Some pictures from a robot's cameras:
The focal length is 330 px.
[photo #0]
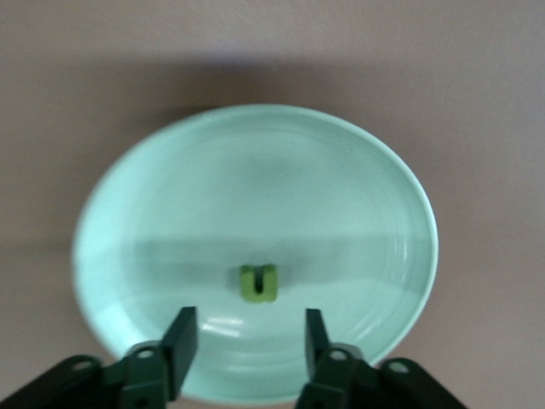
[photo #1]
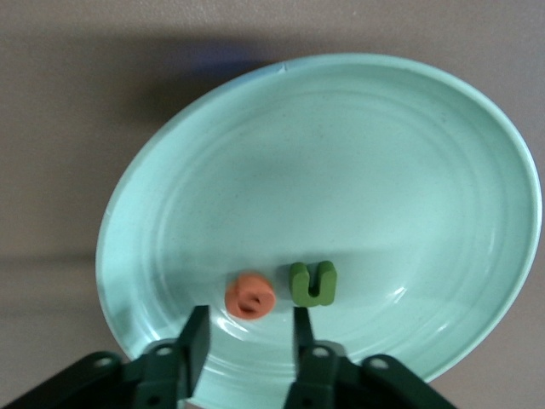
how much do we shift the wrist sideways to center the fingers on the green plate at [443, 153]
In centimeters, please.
8.6 cm to the right
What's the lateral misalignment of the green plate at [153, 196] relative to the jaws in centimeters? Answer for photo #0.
5.4 cm to the left
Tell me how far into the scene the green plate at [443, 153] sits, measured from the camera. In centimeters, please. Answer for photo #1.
14.6 cm
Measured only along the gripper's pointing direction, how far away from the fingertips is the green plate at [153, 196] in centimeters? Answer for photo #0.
2.0 cm
